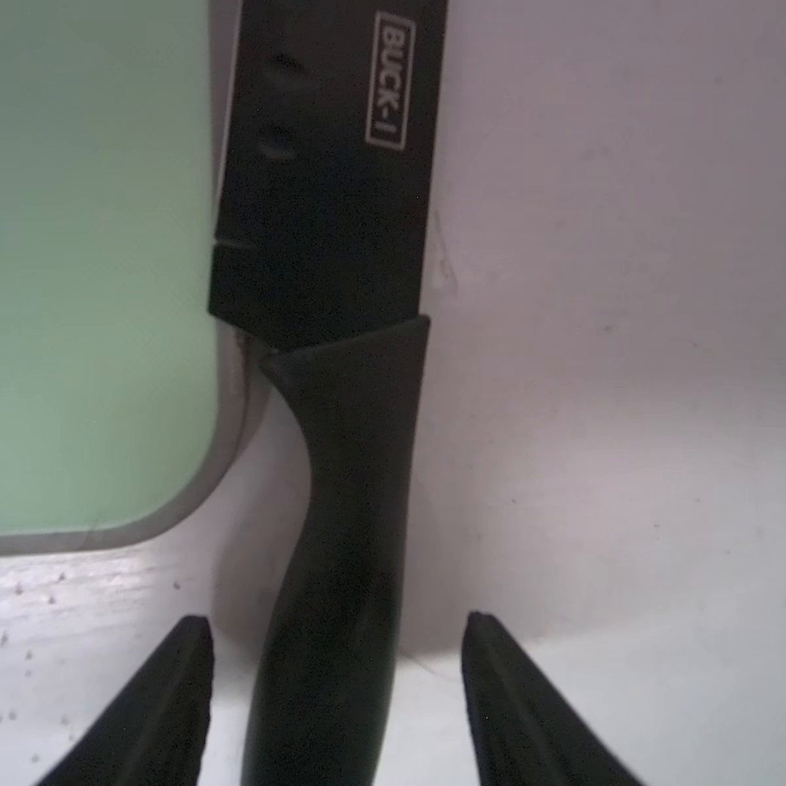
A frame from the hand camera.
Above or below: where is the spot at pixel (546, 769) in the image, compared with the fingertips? below
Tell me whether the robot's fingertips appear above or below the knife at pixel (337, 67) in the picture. below
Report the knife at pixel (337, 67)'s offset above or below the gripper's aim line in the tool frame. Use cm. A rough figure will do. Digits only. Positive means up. 10
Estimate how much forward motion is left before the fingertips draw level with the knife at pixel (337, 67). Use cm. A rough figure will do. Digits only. 4
